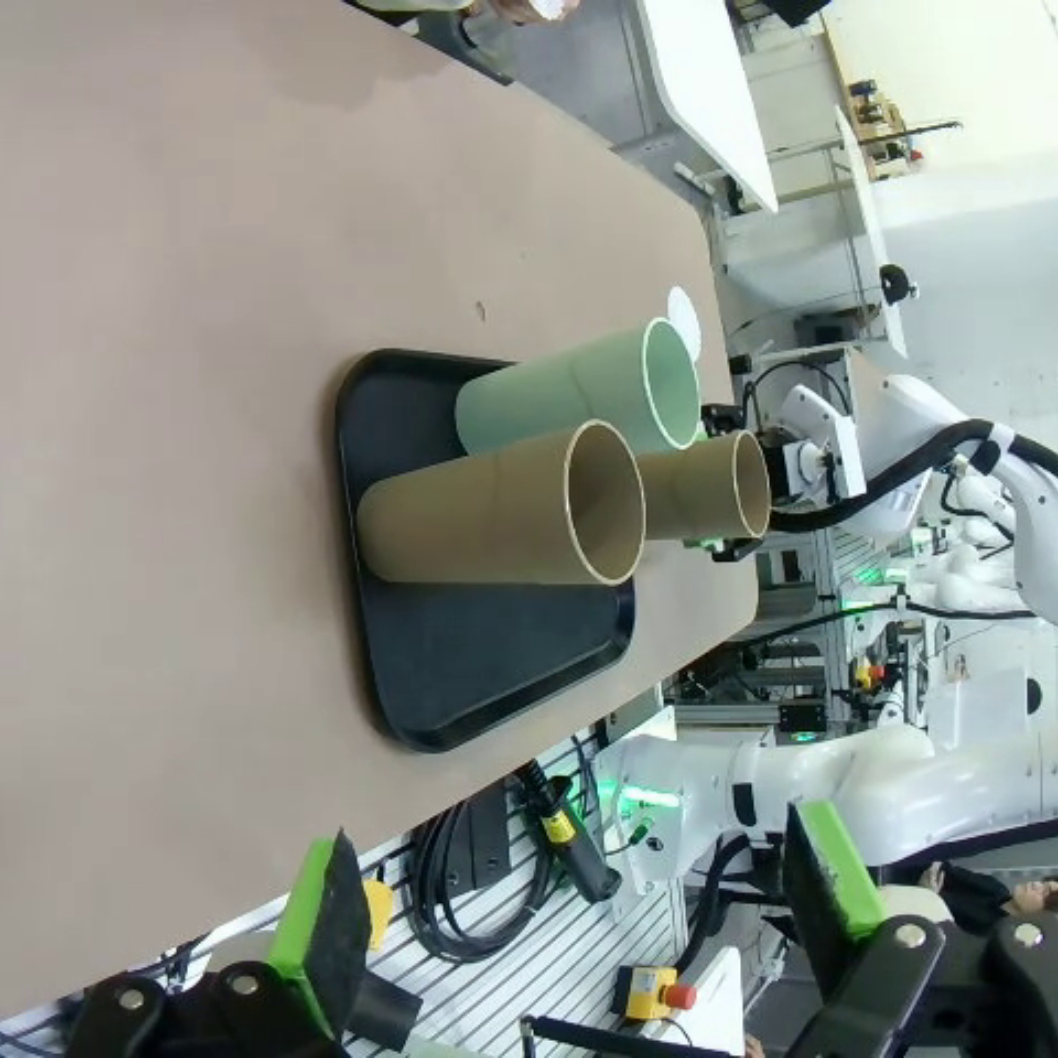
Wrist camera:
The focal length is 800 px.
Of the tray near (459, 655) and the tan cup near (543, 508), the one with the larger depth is the tray.
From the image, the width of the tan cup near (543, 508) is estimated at 0.071 m.
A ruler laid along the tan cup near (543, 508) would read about 0.169 m.
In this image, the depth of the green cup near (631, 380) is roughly 0.477 m.
